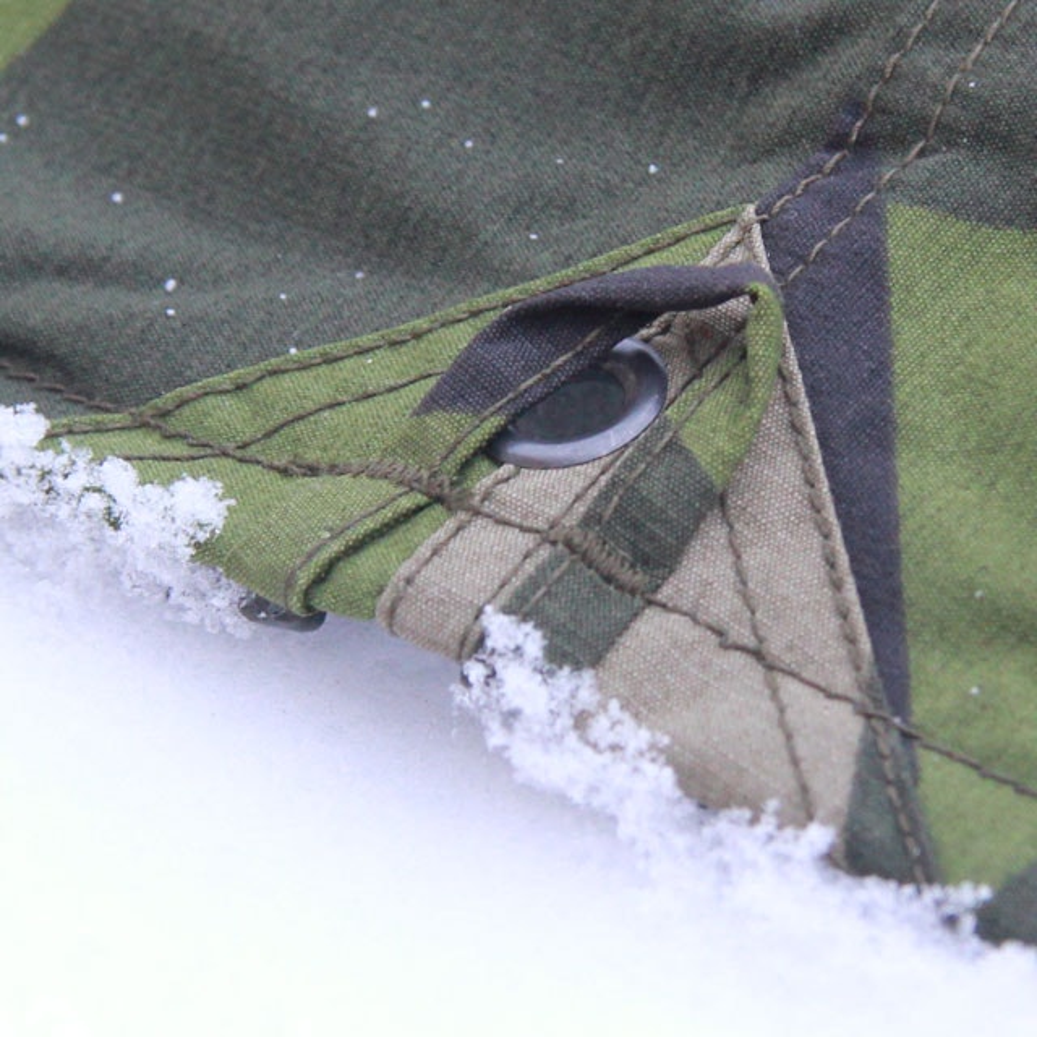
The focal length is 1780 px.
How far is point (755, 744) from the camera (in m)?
0.169
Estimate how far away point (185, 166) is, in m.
0.214
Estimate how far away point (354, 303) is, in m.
0.201
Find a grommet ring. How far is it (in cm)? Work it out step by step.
Pixel: (588, 412)
Edge pixels: (503, 462), (665, 367)
Apparent size = √((665 - 503)² + (462 - 367)²) = 188 px
Physical size ≈ 2.0 cm
Depth = focal length · physical size / apparent size = 1780 · 2.0 / 188 = 18.9 cm
